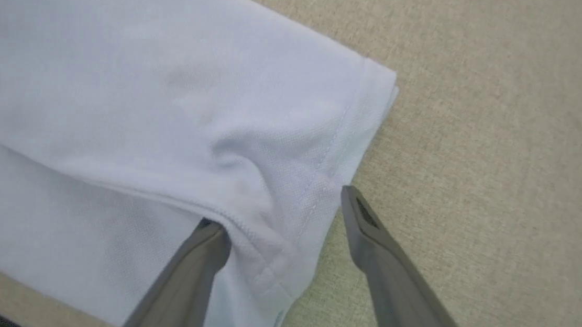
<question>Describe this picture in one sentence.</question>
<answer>A folded piece of pale fabric lies on a plain beige-grey surface, with two dark gripper fingers reaching in from the bottom edge.</answer>
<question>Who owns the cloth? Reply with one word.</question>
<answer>Unknown</answer>
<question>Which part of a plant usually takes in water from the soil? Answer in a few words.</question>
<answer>The roots</answer>
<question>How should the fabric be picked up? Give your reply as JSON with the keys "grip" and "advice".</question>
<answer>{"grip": "gentle pinch", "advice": "Pinch a folded edge between the fingers and lift slowly so the layers stay together."}</answer>
<question>Tell me if the garment seen at [141, 102] is beyond 60 mm from the camera.</question>
<answer>yes</answer>
